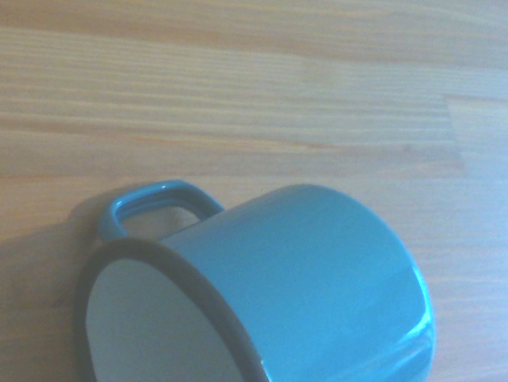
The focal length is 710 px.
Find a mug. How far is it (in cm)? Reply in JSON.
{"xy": [280, 287], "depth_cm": 19.0}
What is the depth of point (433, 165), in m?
0.354
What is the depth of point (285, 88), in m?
0.327
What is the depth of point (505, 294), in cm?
34.5
